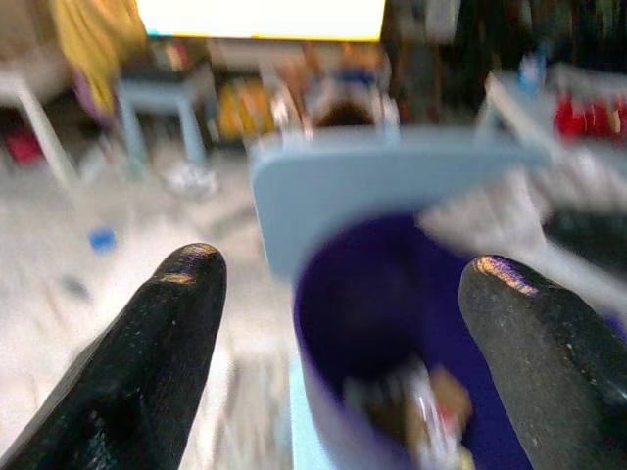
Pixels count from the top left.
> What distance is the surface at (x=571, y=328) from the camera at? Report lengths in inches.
2.7in
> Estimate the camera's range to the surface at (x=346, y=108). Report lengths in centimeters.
110.3cm
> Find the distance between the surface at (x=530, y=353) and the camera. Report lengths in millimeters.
74mm
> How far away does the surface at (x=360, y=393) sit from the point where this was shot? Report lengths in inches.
22.5in
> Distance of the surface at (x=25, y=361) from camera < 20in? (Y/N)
N
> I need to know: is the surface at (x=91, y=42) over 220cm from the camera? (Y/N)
N
